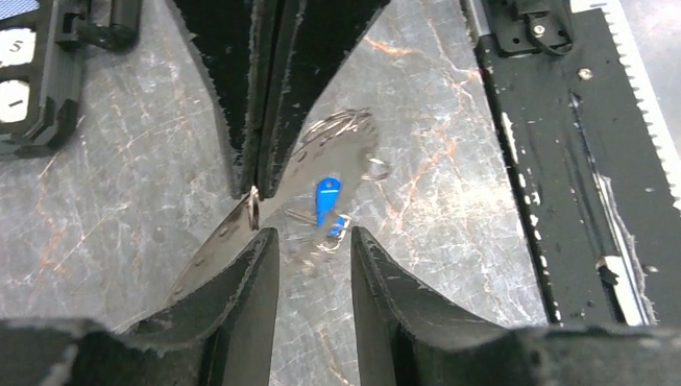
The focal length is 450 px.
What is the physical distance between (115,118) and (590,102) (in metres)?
0.425

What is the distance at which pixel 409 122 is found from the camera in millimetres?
397

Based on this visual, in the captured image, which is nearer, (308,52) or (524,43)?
(308,52)

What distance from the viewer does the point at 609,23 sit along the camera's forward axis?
410 millimetres

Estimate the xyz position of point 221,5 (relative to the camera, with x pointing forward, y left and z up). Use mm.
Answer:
(60, 16, 26)

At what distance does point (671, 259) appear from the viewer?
35.7 centimetres

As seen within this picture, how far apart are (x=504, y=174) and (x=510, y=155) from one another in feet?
0.060

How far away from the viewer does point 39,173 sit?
1.308 ft

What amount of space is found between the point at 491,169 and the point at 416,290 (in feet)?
1.021

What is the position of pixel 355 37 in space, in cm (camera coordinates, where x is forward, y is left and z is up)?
(7.1, -0.2, 2.5)

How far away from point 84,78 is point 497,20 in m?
0.392

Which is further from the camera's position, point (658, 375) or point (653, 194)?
point (653, 194)

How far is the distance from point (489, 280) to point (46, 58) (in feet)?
1.330

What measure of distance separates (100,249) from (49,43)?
0.181 metres

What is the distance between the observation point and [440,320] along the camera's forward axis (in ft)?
0.258

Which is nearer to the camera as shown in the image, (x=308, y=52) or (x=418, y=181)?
(x=308, y=52)

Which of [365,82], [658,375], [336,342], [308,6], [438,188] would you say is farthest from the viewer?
[365,82]

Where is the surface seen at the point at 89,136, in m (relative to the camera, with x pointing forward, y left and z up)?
(0.406, 0.234, 0.053)

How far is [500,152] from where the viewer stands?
1.268 ft

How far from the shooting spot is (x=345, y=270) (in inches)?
14.46

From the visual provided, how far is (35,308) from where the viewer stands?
369mm

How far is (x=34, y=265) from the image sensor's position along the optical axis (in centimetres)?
37.8

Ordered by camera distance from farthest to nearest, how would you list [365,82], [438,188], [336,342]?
1. [365,82]
2. [438,188]
3. [336,342]
